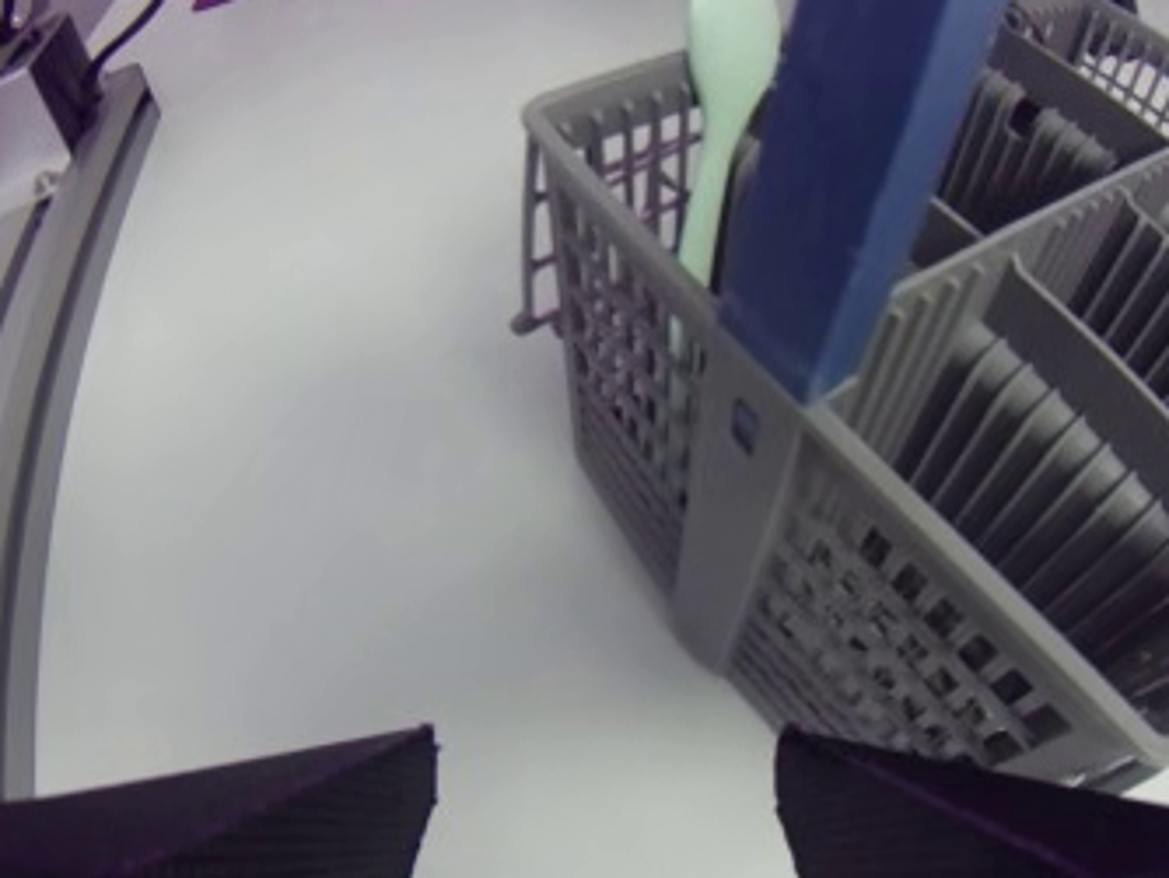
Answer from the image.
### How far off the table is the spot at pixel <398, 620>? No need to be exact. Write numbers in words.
zero centimetres

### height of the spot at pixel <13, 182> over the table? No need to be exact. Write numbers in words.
five centimetres

